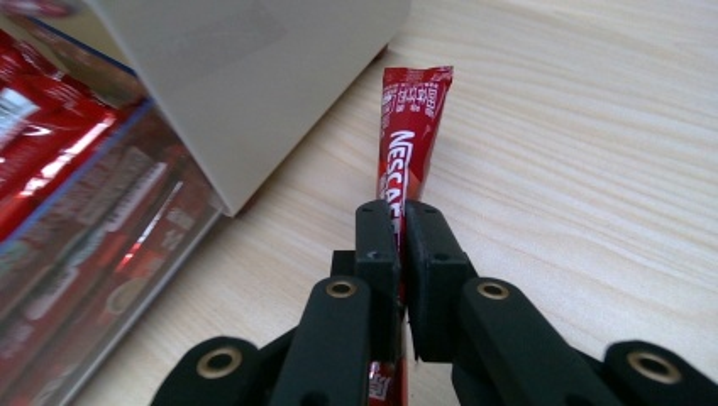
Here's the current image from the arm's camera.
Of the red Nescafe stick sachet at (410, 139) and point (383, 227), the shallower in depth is point (383, 227).
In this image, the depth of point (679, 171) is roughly 6.8in.
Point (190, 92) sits 4.1in from the camera.
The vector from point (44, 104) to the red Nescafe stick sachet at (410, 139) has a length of 4.3in.
